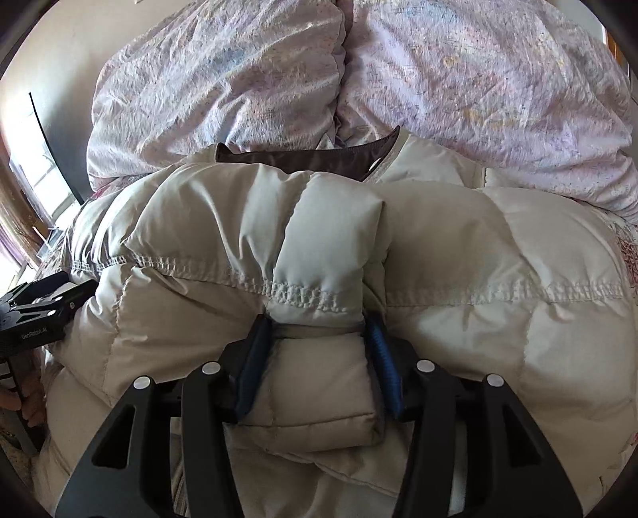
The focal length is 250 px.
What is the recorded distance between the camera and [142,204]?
127 mm

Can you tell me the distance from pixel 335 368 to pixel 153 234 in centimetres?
11.5

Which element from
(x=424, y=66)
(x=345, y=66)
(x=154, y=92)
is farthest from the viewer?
(x=154, y=92)

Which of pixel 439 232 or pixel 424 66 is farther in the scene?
pixel 424 66

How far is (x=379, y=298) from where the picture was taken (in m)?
0.11

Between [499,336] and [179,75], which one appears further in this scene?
[179,75]

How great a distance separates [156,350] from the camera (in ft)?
0.33

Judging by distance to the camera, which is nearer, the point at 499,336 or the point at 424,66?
the point at 499,336

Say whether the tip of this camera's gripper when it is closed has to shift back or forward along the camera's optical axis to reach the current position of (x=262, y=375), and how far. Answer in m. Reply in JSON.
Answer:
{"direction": "back", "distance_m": 0.039}

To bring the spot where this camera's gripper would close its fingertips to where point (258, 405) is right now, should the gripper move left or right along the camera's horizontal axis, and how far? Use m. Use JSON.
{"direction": "left", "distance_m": 0.024}

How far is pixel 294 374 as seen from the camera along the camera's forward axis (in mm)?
95

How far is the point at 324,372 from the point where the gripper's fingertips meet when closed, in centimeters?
3.6

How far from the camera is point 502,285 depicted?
0.377 feet

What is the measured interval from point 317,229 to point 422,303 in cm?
7.1

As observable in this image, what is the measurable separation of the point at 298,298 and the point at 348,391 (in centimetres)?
4.4

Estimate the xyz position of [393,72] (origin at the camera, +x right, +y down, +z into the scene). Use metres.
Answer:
(0.083, -0.208, 0.205)

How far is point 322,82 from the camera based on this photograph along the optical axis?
227 mm

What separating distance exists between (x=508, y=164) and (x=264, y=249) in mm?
280

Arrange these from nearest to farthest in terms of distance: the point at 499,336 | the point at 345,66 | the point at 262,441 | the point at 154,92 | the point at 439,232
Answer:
the point at 262,441 → the point at 499,336 → the point at 439,232 → the point at 345,66 → the point at 154,92

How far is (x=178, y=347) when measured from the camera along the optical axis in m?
0.10

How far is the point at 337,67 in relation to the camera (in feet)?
0.73

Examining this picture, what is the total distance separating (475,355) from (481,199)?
0.11 meters

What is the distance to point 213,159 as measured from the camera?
0.22 meters

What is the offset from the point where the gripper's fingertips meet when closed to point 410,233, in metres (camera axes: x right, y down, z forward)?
(0.052, -0.051, 0.005)

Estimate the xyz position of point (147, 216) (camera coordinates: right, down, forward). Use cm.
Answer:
(-9.8, -2.5, 11.5)

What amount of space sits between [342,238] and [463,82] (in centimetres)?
24.7

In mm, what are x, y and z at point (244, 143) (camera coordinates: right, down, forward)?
(-89, -139, 263)
